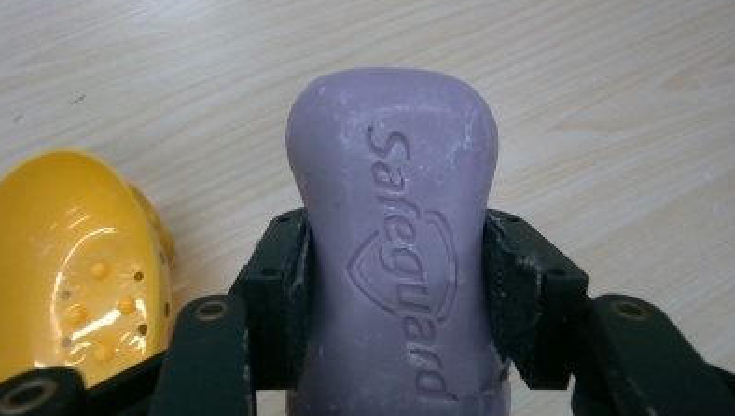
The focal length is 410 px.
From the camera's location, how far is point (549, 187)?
23.9 centimetres

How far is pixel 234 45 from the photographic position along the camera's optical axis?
25.2cm

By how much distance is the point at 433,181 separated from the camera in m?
0.079

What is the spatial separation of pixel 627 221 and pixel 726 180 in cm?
7.7

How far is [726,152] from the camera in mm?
260

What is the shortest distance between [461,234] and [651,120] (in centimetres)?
25.3

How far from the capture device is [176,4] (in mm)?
257

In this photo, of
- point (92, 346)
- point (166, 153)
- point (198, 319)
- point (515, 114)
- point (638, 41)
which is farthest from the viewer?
point (638, 41)

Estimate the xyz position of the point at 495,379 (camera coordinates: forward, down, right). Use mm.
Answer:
(80, 34, 25)

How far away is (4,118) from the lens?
22.2 cm

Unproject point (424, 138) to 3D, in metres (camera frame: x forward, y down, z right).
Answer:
(0.079, -0.013, 0.011)

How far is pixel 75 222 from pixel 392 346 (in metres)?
0.168

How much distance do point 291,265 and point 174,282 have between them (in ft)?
0.508

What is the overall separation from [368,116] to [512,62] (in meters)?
0.225

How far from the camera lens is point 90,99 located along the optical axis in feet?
0.756

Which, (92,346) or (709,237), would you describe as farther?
(709,237)

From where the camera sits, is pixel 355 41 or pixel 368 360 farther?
pixel 355 41

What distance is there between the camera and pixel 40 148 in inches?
8.59

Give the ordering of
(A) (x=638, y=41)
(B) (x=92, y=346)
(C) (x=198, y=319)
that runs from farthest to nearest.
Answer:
(A) (x=638, y=41) > (B) (x=92, y=346) > (C) (x=198, y=319)

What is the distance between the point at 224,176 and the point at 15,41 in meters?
0.155

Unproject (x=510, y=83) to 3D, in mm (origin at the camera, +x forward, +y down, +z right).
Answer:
(261, -80, 92)

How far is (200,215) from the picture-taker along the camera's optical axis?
0.705 ft

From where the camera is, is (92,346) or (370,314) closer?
(370,314)
